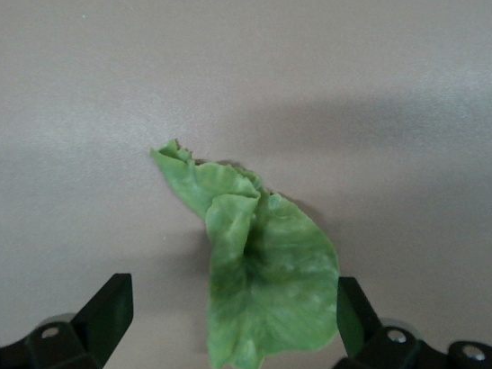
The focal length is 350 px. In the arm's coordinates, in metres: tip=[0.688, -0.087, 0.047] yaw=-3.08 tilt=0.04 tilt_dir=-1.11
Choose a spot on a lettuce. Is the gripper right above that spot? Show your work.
Lettuce: pixel (273, 260)
Spot straight below the gripper: (240, 267)
Gap right in the image ≈ 0.019 m
Gap up in the image ≈ 0.003 m
Image right, in the arm's axes = (cos(yaw), sin(yaw)) = (cos(-3.08), sin(-3.08)) = (-0.998, -0.062)
Image up, in the arm's axes = (-sin(yaw), cos(yaw)) = (0.062, -0.998)
Move = gap right · image right + gap up · image up = 0.019 · (-0.998, -0.062) + 0.003 · (0.062, -0.998) = (-0.019, -0.004) m
Goal = tip + move = (0.688, -0.087) + (-0.019, -0.004) = (0.669, -0.091) m
Distance to move = √((-0.019)² + (-0.004)²) = 0.019 m
Lined up (within 0.02 m)? 0.019 < 0.02, so yes
